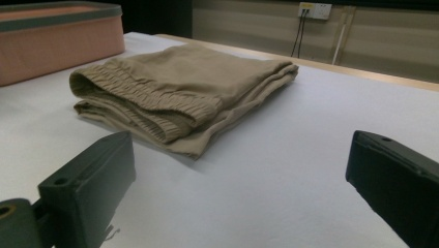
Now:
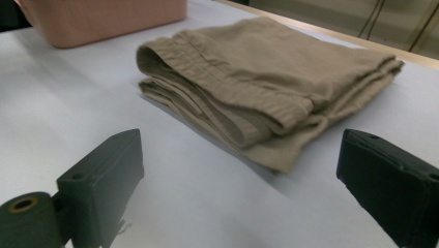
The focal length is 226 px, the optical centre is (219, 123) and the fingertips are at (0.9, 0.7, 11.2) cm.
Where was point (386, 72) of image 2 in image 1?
[283, 74]
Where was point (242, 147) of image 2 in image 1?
[166, 142]
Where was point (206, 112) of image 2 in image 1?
[134, 119]
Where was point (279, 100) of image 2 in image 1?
[193, 101]
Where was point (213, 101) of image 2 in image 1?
[140, 110]
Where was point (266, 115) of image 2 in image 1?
[180, 112]
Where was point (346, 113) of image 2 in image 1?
[249, 105]
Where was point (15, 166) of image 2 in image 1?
out of view
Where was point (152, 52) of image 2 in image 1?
[84, 77]
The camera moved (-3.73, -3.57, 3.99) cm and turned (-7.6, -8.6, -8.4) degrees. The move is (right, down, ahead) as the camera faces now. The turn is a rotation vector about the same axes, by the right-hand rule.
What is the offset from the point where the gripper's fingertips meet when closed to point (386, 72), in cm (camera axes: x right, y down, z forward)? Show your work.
Same point in image 1: (283, 74)
Lens distortion: small
Corrected for the turn = (283, 74) rotated by (7.6, 8.6, 8.4) degrees = (334, 51)
Disparity in x = 334 - 386 = -52 px
Pixels from centre = 334 - 219 = 115 px
Depth = (focal length × move right - pixels from centre × move ahead) / disparity = (226 × (-3.73) - 115 × 3.99) / (-52) = (-842.98 - 458.85) / (-52) = -1301.83 / (-52) = 25.0 cm
Right of the camera ≈ 18.8 cm
Down from the camera ≈ -5.7 cm
From the fingertips = (right, down, depth) - fingertips = (18.8, -5.7, 25.0) - (0.9, 0.7, 11.2) = (17.9, -6.4, 13.8) cm
Would the fingertips close on that exact spot? no
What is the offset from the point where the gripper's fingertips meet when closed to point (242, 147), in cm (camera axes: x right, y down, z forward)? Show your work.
Same point in image 1: (166, 142)
Lens distortion: small
Corrected for the turn = (166, 142) rotated by (7.6, 8.6, 8.4) degrees = (201, 107)
Disparity in x = 201 - 242 = -41 px
Pixels from centre = 201 - 219 = -18 px
Depth = (focal length × move right - pixels from centre × move ahead) / disparity = (226 × (-3.73) - (-18) × 3.99) / (-41) = (-842.98 - (-71.82)) / (-41) = -771.16 / (-41) = 18.8 cm
Right of the camera = (x - centre x) × depth / focal length = (242 - 219) × 18.8 / 226 = 1.9 cm
Down from the camera = (y - centre y) × depth / focal length = (147 - 123) × 18.8 / 226 = 2.0 cm
From the fingertips = (right, down, depth) - fingertips = (1.9, 2.0, 18.8) - (0.9, 0.7, 11.2) = (1.0, 1.3, 7.6) cm
Would the fingertips close on that exact spot? no
